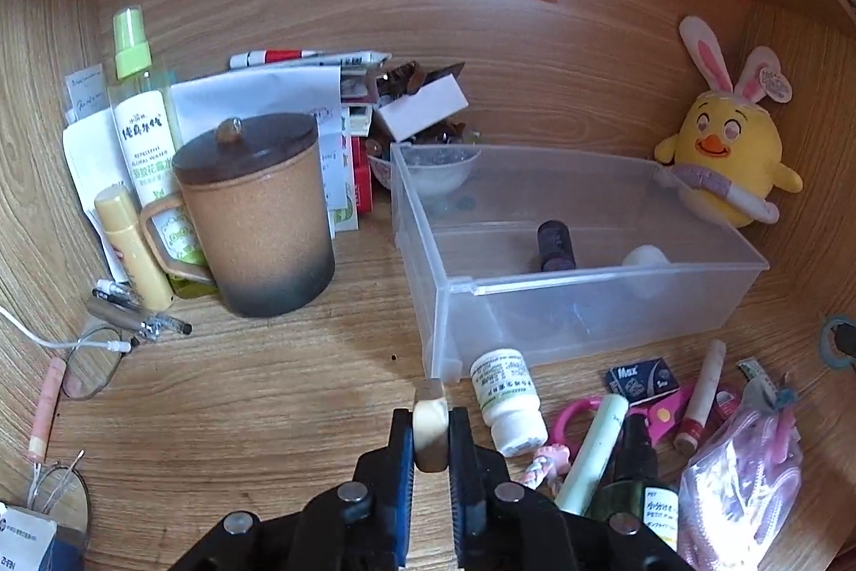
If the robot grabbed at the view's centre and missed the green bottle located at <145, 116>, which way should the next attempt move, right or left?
left
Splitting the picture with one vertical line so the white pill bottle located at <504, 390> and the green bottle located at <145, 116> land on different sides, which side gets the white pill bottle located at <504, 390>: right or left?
right
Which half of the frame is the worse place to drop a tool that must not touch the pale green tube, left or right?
right
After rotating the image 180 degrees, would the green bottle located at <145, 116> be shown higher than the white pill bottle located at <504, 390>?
no
